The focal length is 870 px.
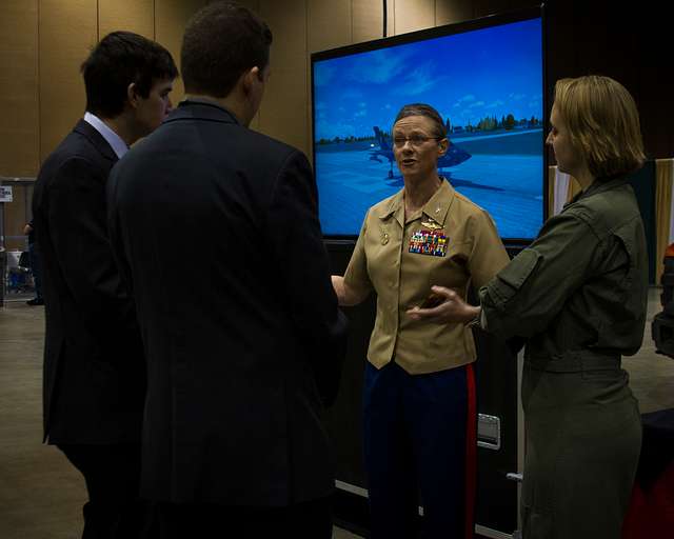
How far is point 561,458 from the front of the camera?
1.80 metres

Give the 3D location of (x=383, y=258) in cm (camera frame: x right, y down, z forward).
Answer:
(14, -3, 258)

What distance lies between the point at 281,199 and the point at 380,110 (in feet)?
13.8

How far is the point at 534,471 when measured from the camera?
6.06 ft

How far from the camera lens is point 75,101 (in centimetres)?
1112

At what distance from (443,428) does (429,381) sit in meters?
0.14

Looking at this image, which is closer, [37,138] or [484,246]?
[484,246]

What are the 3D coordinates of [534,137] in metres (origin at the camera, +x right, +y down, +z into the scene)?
(0.96, -0.64, 4.21)

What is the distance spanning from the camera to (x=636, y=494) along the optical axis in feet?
8.73

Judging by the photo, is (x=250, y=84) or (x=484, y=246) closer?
(x=250, y=84)

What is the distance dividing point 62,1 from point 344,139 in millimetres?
6962

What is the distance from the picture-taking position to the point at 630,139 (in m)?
1.79

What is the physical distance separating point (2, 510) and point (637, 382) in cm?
476

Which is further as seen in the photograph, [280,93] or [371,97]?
[280,93]

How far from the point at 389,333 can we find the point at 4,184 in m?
9.84

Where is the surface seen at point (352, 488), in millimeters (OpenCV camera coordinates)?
(62, 891, 3521)

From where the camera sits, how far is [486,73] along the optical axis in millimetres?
4527

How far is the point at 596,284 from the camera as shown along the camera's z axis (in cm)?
177

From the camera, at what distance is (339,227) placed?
5395mm

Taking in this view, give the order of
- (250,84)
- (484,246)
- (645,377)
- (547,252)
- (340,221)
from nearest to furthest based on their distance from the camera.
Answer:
(250,84)
(547,252)
(484,246)
(340,221)
(645,377)

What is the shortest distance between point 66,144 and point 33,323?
8.68 meters

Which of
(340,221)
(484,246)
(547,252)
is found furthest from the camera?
(340,221)

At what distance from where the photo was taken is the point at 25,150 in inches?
432
